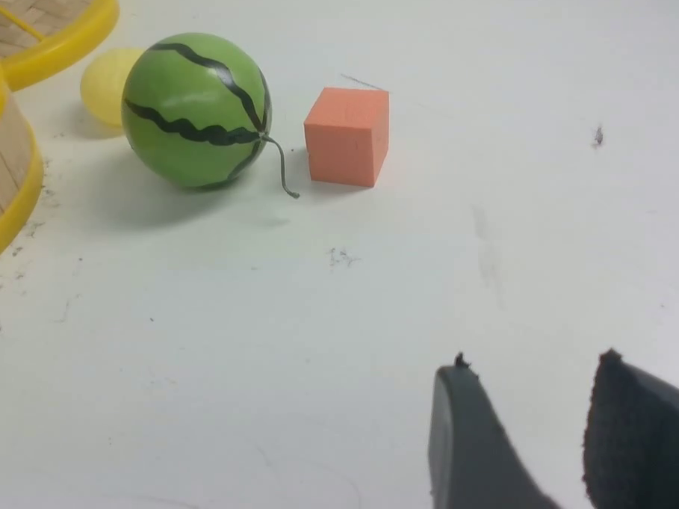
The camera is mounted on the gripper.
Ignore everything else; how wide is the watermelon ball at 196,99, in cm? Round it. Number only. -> 7
